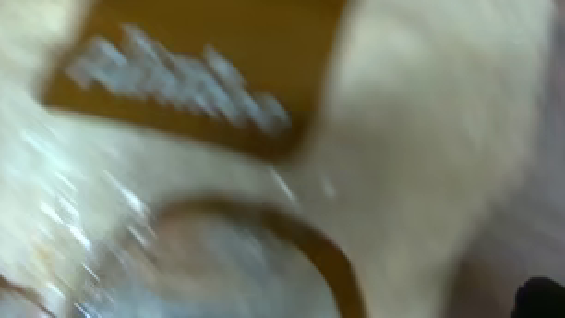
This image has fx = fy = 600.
does the camera sit more than 20 cm from pixel [117, 311]
Yes or no?
=> no
Quick one: depth of pixel [224, 243]? Reply in plain English.
=> Around 13.6 cm.
Pixel [562, 145] is how far from the camera? Reply in plain English.
=> Close to 14.4 cm.
What is the depth value of pixel [335, 152]? Reply in plain English.
=> I'd estimate 13.4 cm.
How far away does pixel [252, 241] sit from the point where this was shot? Reply in plain English.
=> Somewhere near 13.6 cm.
